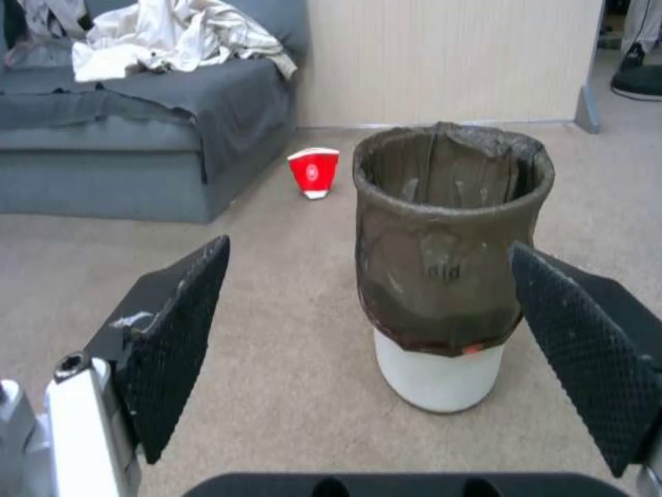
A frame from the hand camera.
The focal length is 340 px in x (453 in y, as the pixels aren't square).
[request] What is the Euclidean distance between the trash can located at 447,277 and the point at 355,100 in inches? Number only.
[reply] 49.7
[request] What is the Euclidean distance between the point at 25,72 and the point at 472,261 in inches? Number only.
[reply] 69.0
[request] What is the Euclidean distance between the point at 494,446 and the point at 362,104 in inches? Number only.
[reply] 51.0
